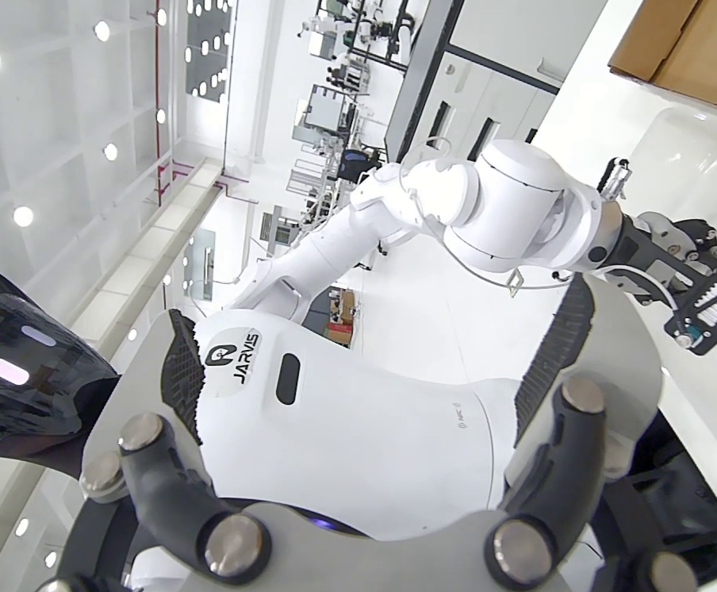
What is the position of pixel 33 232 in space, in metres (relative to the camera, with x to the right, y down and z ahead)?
(-3.374, -0.657, 4.002)

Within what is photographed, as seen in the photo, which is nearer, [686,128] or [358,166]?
[686,128]

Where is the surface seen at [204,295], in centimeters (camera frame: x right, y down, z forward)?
(-246.8, 0.0, 609.7)

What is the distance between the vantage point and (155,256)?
5273mm

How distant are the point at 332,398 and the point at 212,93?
618.7 centimetres

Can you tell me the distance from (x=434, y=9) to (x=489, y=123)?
0.336 metres

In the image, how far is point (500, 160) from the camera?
0.288 metres

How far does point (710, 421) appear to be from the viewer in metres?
0.346

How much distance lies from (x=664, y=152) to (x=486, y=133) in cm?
59.1

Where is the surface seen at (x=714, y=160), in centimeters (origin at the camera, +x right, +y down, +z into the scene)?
(40.6, -15.5, 39.0)

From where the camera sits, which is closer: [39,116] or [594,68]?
[594,68]

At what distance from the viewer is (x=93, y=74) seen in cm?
417.9

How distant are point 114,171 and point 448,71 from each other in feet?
17.263

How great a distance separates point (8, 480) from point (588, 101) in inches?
189.61

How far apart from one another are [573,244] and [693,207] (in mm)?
240

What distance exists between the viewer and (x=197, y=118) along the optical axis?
5636mm

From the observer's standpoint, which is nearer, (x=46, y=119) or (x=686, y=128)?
(x=686, y=128)

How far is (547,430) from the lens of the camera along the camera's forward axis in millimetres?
72

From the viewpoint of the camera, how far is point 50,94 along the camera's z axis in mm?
3750

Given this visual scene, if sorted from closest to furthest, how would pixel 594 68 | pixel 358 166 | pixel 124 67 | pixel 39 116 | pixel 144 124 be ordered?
pixel 594 68, pixel 358 166, pixel 39 116, pixel 124 67, pixel 144 124

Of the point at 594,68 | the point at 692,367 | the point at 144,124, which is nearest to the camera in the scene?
the point at 692,367

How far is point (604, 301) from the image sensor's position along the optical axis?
8.3cm

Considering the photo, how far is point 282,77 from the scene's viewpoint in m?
5.017
